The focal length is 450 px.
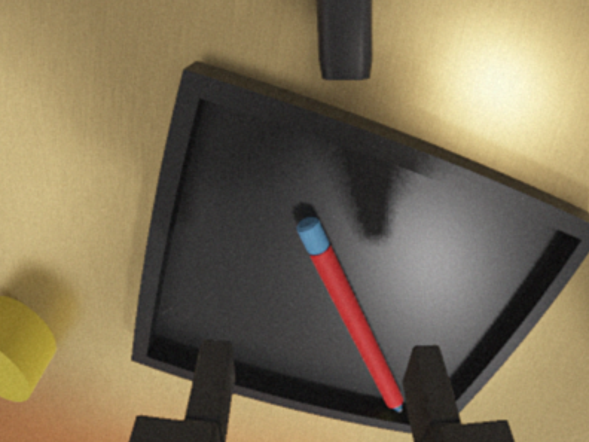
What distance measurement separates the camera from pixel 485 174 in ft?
0.440

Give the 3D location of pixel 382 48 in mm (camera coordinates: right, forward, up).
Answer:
(27, 128, 53)

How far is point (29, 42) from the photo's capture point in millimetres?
132

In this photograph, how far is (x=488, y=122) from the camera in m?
0.136

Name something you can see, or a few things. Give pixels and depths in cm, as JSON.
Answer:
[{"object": "pen", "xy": [348, 308], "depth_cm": 16.5}, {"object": "USB stick", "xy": [344, 11], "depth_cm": 11.5}, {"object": "cylinder", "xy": [6, 348], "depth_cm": 17.5}, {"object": "tray", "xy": [375, 231], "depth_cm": 15.7}]

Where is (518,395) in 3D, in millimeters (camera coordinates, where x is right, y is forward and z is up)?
(118, 205, -93)

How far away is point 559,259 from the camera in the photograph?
150 millimetres

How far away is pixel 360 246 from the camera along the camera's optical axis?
16.1 cm

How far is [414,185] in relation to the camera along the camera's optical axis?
0.482 ft

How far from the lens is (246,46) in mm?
131

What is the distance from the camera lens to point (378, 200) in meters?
0.151

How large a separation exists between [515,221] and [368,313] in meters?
0.068
